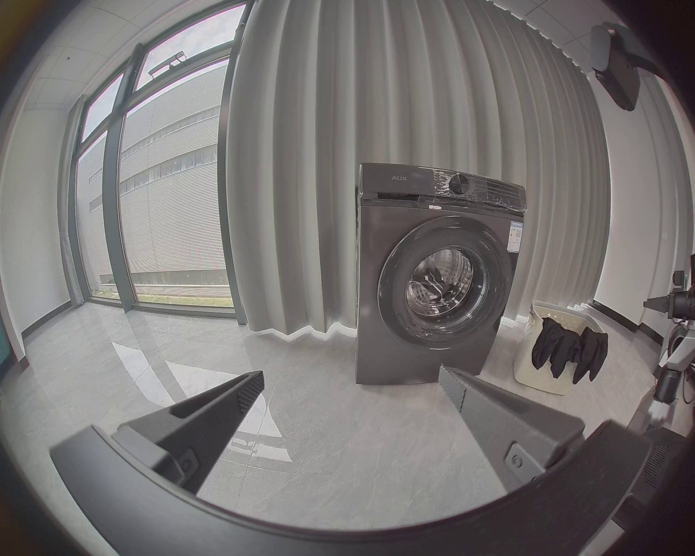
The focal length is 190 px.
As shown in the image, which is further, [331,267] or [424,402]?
[331,267]

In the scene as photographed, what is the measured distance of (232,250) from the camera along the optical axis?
91.8 centimetres

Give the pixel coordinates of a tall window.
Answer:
(167,188)

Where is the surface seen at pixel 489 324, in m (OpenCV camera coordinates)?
(0.514, 0.167, 0.571)

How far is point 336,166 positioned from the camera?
844 mm

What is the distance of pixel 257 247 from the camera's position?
37.77 inches

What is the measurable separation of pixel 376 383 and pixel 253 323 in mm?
798

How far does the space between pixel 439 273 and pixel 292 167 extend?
2.761ft

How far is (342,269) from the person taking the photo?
100.7 centimetres

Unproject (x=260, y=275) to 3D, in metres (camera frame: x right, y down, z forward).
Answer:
(-0.495, -0.015, 1.013)

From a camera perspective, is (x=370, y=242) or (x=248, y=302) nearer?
(x=370, y=242)

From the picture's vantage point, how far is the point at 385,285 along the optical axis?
1.812 feet

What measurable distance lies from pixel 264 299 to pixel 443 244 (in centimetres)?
97.7

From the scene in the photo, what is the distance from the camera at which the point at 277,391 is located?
0.70 metres

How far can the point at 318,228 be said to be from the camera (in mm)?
890

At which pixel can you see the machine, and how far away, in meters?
(434, 283), 0.671 meters

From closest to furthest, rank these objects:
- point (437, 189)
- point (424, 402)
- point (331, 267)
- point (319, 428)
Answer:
point (437, 189) < point (319, 428) < point (424, 402) < point (331, 267)

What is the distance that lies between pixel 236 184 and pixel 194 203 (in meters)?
0.56

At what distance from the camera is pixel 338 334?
1129 mm
